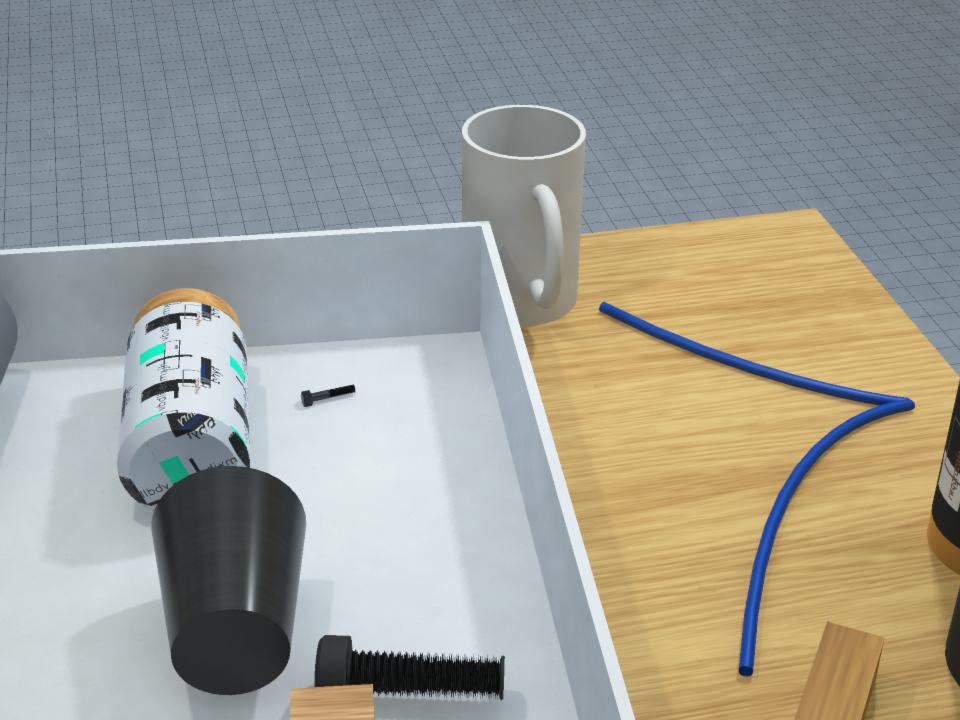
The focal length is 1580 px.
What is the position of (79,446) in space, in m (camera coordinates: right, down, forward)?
(-0.214, 0.046, 0.844)

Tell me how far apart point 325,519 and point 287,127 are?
1.89 m

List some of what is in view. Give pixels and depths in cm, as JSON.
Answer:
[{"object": "mug", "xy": [528, 201], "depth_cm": 90.4}]

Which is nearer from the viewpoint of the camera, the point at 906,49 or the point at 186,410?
the point at 186,410

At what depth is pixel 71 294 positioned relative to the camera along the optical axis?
88.9 centimetres

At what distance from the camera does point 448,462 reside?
32.90 inches

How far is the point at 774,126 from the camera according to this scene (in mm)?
2634

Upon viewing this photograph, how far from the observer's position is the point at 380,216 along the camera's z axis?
2366 mm

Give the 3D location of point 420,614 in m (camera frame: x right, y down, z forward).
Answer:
(-0.028, 0.119, 0.740)

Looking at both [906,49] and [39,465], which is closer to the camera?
[39,465]

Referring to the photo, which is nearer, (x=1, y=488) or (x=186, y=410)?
(x=186, y=410)

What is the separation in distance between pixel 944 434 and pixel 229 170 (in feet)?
5.83

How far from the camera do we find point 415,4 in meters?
3.07

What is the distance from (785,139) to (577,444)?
1.84m

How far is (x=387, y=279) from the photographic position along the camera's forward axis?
35.89 inches

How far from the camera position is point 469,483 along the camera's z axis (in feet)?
2.69

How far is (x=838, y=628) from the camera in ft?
2.31

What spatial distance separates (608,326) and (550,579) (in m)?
0.25
